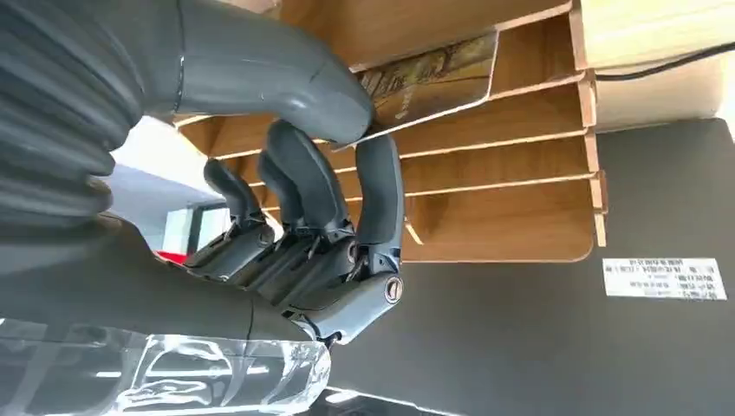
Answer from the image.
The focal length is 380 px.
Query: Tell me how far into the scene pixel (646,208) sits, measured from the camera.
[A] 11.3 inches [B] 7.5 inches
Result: A
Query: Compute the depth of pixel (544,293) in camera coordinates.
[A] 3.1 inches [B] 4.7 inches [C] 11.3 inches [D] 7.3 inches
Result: C
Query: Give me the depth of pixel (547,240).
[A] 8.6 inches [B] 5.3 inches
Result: A
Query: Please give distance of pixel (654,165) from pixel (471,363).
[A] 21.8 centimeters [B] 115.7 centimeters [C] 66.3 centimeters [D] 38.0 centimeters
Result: A
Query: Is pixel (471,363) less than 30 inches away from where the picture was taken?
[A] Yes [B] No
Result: A
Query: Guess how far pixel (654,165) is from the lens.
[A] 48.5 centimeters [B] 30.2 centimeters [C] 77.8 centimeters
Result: B
